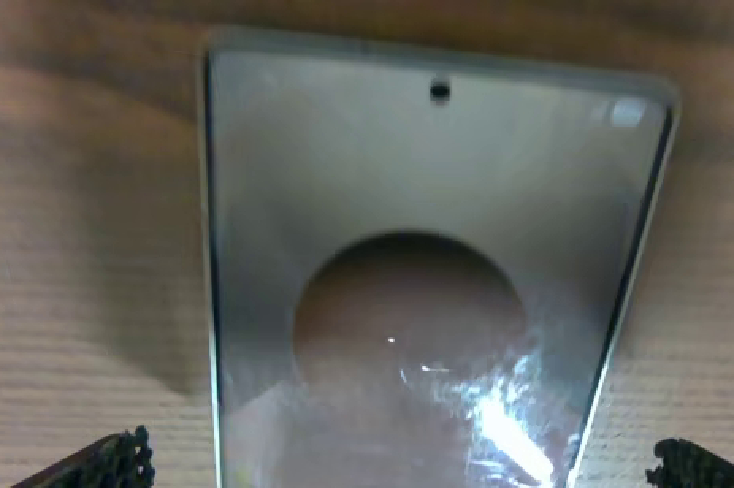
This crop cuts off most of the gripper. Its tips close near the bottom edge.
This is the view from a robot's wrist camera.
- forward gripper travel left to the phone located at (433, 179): 2.6 centimeters
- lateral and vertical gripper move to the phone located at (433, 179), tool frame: right: 0.5 centimeters, up: 4.7 centimeters
